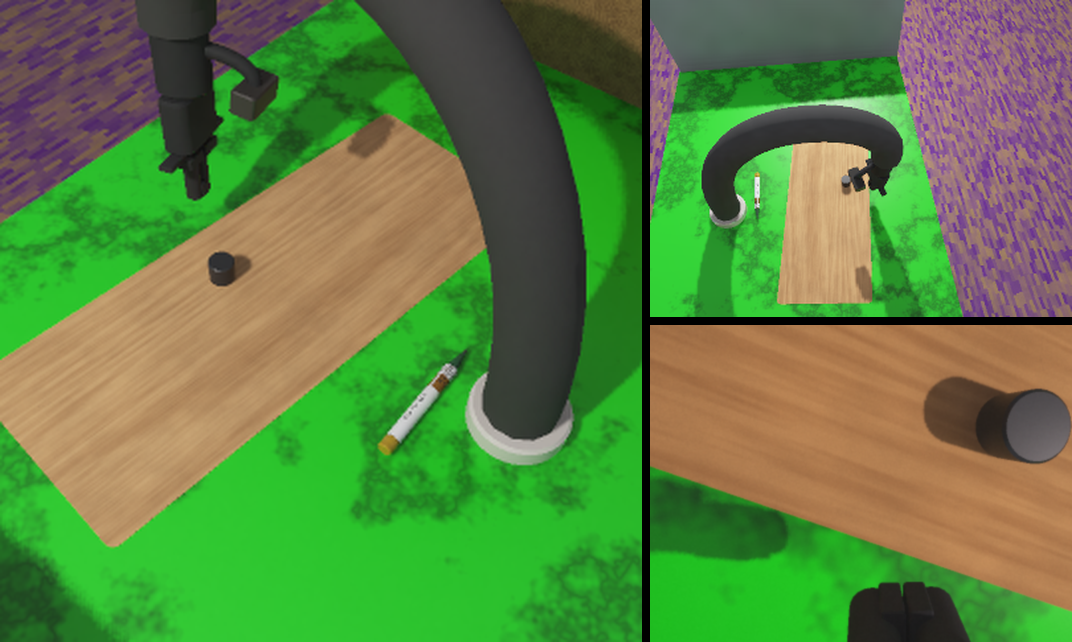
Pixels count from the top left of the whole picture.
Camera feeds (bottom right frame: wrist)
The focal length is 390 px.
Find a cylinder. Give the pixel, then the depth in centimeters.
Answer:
(1024, 426), 13.3 centimeters

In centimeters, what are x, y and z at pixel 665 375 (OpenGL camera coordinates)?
(-7.0, 3.8, -13.9)

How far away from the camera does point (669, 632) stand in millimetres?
153

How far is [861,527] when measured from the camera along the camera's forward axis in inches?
6.16

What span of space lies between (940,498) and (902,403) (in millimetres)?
41

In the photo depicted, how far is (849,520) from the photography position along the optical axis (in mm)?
155

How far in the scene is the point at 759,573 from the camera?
0.155 meters

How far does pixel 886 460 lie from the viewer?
154mm

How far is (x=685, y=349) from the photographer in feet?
0.455

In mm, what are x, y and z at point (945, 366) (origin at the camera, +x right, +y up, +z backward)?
(33, 46, -151)

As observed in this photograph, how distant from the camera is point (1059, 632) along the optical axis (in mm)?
176

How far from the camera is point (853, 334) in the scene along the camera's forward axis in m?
0.145

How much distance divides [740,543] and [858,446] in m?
0.059
